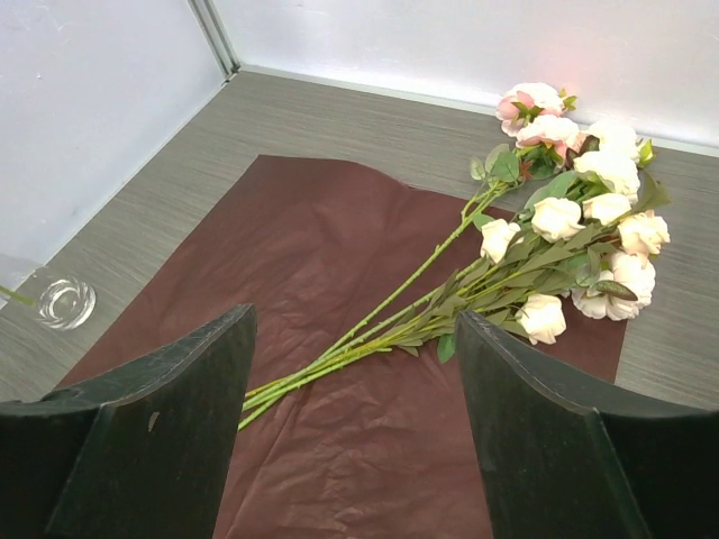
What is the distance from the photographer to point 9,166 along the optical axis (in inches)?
24.20

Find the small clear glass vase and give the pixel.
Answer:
(66, 301)

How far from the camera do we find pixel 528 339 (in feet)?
1.402

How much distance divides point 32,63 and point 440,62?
1.866 feet

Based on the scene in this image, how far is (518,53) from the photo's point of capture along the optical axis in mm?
570

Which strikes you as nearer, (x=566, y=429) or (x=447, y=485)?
(x=566, y=429)

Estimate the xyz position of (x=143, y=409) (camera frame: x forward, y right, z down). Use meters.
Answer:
(0.075, -0.037, 0.024)

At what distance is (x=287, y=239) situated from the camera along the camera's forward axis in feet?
1.844

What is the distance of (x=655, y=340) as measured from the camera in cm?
41.1

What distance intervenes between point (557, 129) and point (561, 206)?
156 mm

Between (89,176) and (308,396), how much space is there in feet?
1.811

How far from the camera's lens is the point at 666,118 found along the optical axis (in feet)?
1.775

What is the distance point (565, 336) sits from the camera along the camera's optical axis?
428 millimetres

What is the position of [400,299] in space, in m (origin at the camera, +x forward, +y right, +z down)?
(0.482, 0.043, 0.033)

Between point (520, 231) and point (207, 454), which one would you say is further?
point (520, 231)

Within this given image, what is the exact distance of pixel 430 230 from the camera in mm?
527

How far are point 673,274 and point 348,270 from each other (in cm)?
34.1

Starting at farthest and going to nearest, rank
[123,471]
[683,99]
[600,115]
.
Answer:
[600,115] > [683,99] > [123,471]
